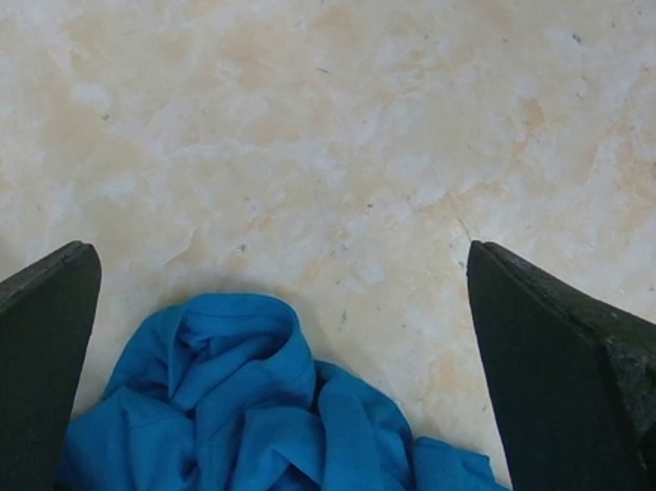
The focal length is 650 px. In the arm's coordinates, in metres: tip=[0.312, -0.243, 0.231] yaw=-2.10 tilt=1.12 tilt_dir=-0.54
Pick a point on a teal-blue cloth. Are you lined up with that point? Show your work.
Teal-blue cloth: at (238, 441)
Where the gripper would land if lowered straight down: (275, 306)
Error right in the image ≈ -0.017 m
Error up in the image ≈ -0.063 m
Image right, in the arm's axes = (cos(yaw), sin(yaw)) = (cos(-2.10), sin(-2.10)) = (-0.505, -0.863)
Image up, in the arm's axes = (-sin(yaw), cos(yaw)) = (0.863, -0.505)
Move = error right · image right + error up · image up = -0.017 · (-0.505, -0.863) + (-0.063) · (0.863, -0.505) = (-0.046, 0.046) m
Target = tip + move = (0.312, -0.243) + (-0.046, 0.046) = (0.266, -0.197) m
Distance to move = √((-0.046)² + 0.046²) = 0.065 m
Lined up (within 0.02 m)? 0.065 ≥ 0.02, so no
